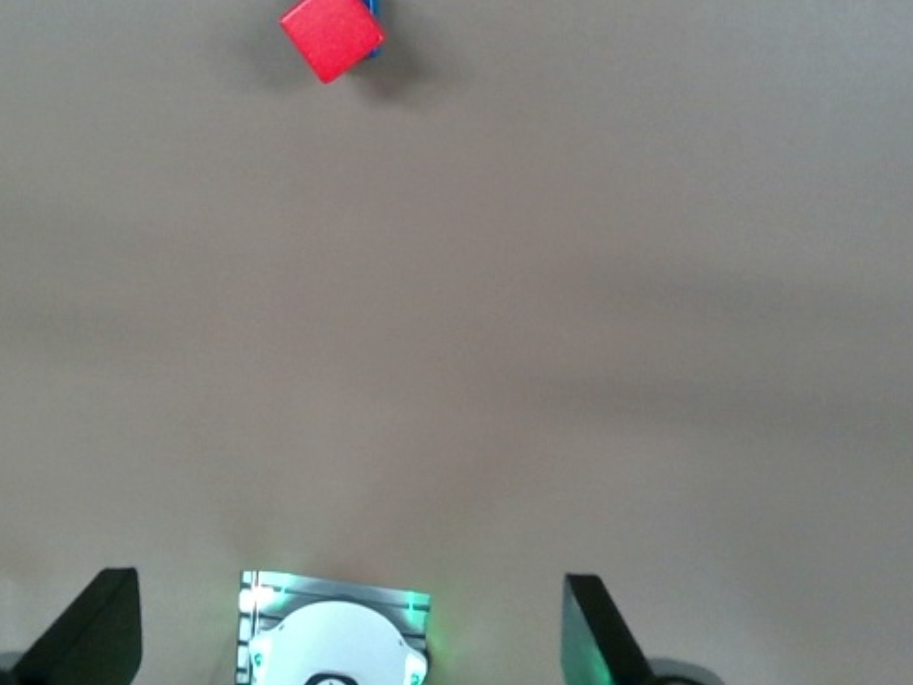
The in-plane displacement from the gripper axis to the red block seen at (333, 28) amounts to 1.3 inches to the left and 8.5 inches up.
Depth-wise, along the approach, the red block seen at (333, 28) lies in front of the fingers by 12.6 inches.
